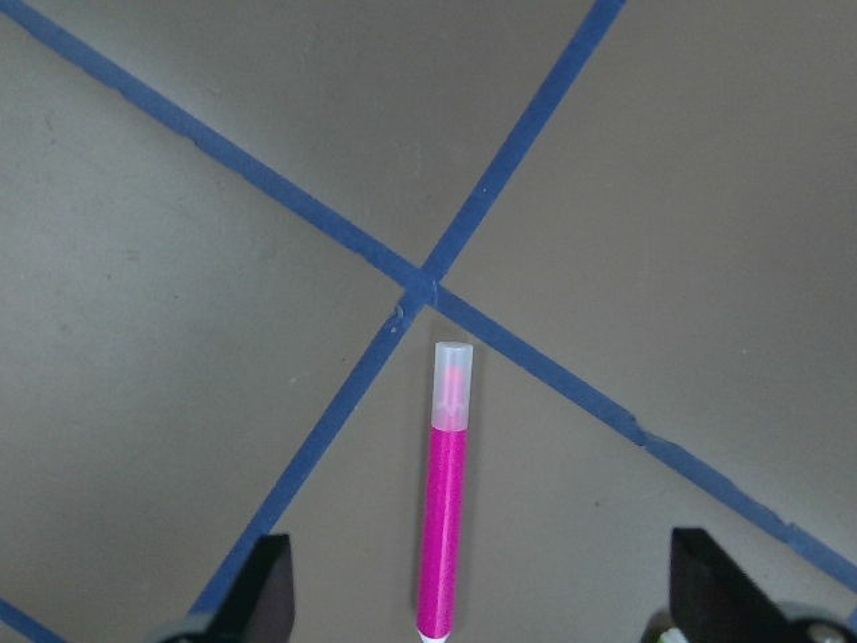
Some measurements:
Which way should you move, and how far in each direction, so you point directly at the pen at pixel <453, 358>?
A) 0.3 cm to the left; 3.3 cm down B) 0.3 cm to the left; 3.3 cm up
B)
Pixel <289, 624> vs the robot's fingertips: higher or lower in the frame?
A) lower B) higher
A)
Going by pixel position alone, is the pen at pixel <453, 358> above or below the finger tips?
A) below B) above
B)
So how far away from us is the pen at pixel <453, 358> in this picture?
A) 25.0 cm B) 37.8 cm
A)
